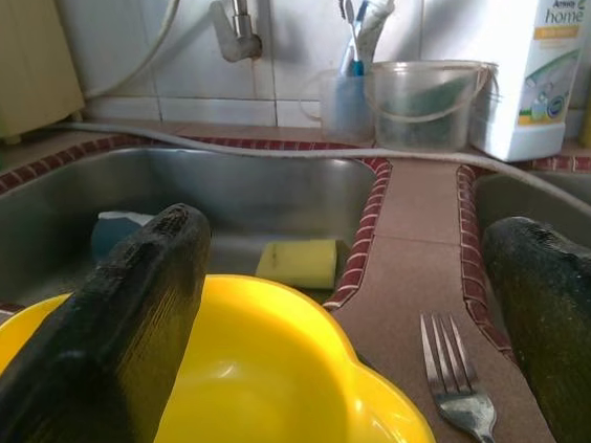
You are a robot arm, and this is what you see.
camera range to the spot at [278, 187]: 0.54 metres.
depth reading for the fork at [457, 383]: 0.19 metres.
greater camera distance (the spot at [474, 364], the spot at [445, 123]): The spot at [445, 123].
sensor-to-spot at [238, 15] distance: 0.50 metres.
depth at the spot at [303, 94]: 0.57 metres.
the fork at [457, 383] to the spot at [303, 94] dist: 0.45 metres.
distance camera to the spot at [11, 220]: 0.47 metres.
